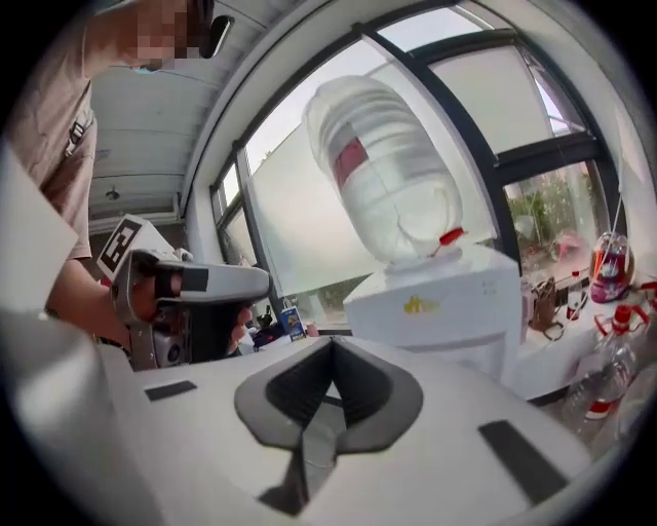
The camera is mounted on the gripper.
Operator: Estimate the camera's range to the spot at pixel (419,305). (Unit: cm) Leave out the unit.
Robot: 20.8
Operator: Looking at this photo, is the spot at pixel (258,266) farther from the camera than the spot at pixel (309,182)?
Robot: Yep.
Operator: Identify whichever of the spot at pixel (403,171) and the spot at pixel (378,333) lies farther from the camera.
Robot: spot at pixel (378,333)
Operator: Distance from camera to the spot at pixel (374,327): does it exceed 60 centimeters?
Robot: Nope.
Operator: what is distance of the spot at pixel (394,121) to the camera
(Unit: cm) Leave out the unit.
Robot: 21.4
